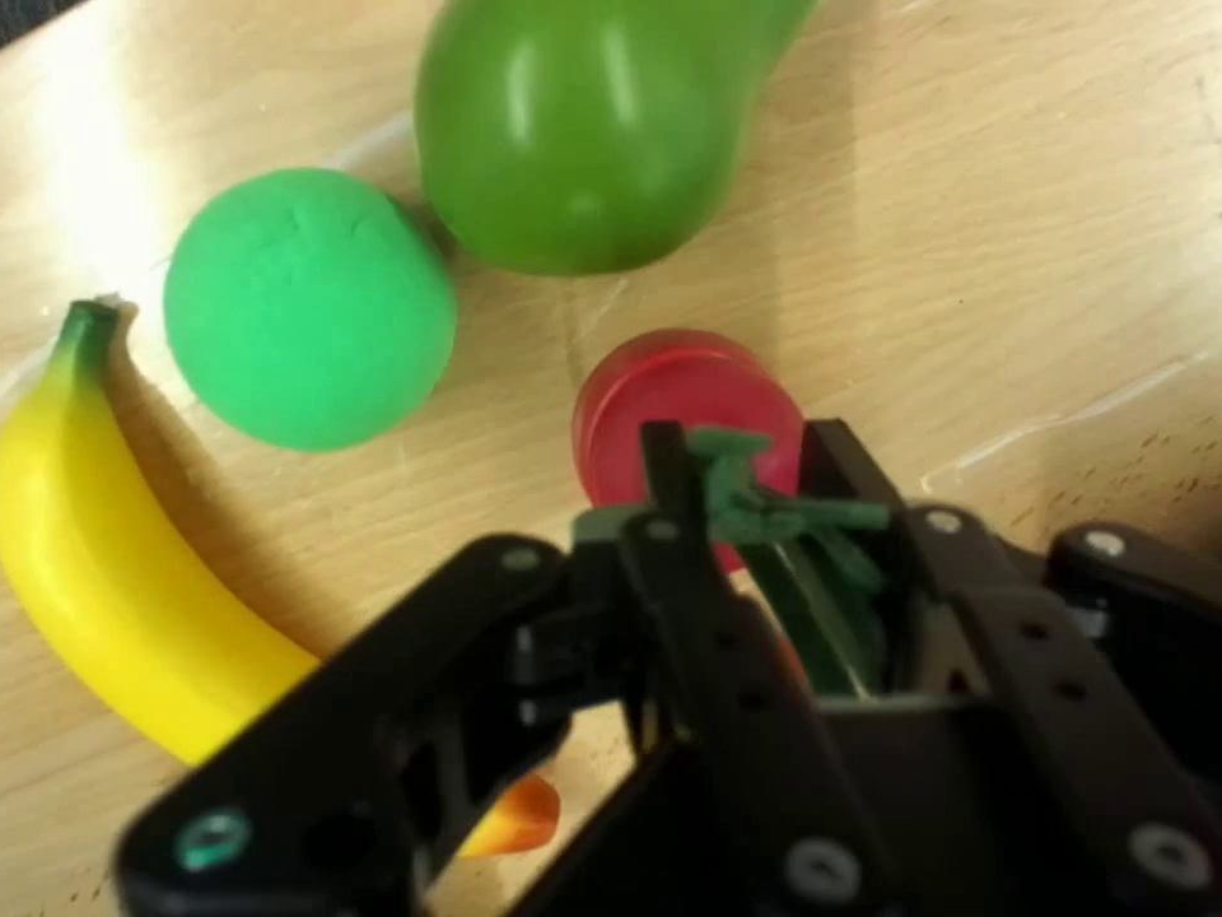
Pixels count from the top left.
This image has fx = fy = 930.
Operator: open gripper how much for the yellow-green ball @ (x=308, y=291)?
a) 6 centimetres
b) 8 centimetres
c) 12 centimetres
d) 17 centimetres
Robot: a)
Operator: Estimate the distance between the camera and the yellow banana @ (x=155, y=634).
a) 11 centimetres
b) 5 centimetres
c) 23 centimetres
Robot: c)
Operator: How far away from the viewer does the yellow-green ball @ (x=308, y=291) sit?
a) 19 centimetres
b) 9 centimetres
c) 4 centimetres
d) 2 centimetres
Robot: a)
